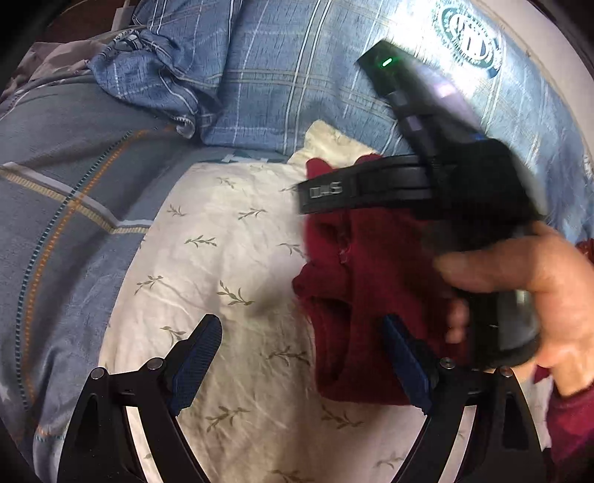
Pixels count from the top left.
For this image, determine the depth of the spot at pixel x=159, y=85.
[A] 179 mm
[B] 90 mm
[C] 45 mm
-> A
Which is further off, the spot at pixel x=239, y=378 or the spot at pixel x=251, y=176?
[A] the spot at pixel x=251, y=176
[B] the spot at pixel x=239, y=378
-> A
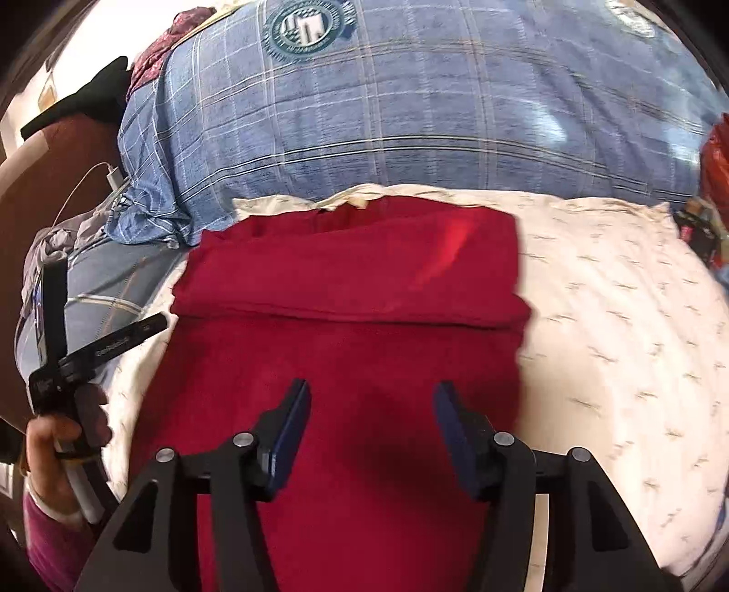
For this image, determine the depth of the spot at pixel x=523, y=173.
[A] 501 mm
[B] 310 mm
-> B
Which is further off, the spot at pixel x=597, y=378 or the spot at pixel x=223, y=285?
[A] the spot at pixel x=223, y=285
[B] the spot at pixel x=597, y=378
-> A
